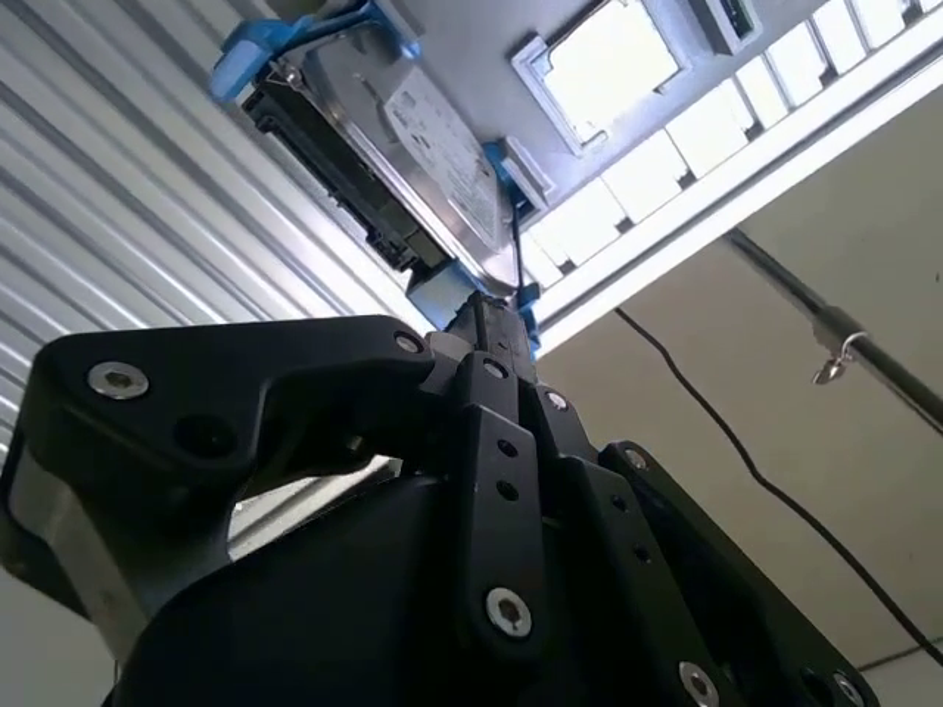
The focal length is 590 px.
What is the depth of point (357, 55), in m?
0.190
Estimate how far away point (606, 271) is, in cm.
34.1
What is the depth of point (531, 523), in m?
0.081
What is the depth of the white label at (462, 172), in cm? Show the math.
Actual span ≈ 6.0 cm
Edges: (398, 88), (500, 222)
Span in pixels = √((500 − 398)² + (222 − 88)²) = 168 px
Distance from the camera = focal length × actual span / span in pixels = 590 × 6.0 / 168 = 21.1 cm
